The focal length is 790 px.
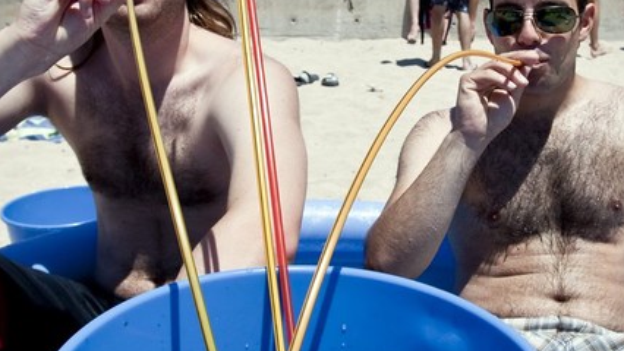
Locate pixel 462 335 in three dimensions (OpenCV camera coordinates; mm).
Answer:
(255, 272, 1345)

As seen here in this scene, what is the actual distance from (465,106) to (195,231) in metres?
0.73

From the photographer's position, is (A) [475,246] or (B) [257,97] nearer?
(B) [257,97]

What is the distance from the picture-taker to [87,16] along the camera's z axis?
1.53m

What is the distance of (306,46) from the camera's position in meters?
8.33

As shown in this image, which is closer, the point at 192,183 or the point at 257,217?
the point at 257,217

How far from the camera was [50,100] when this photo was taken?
6.70ft

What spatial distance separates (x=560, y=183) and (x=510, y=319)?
36 centimetres

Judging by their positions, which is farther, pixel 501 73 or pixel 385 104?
pixel 385 104

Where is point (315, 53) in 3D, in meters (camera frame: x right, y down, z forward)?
(0.04, -1.22, 7.88)

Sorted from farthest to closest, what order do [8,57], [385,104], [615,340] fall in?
[385,104] > [615,340] > [8,57]

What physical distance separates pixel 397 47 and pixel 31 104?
6526mm

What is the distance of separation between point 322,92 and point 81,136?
13.1 ft

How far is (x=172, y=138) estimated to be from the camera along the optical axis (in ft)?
6.34

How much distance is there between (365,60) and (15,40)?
19.9 ft

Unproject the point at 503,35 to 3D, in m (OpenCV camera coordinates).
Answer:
(0.46, -0.33, 1.88)

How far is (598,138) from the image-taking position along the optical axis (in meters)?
1.92

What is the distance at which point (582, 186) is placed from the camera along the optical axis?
1930 mm

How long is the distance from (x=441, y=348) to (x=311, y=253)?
1.23m

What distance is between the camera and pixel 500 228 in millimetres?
2009

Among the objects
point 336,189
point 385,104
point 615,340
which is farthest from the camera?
point 385,104

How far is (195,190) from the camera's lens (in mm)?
1941
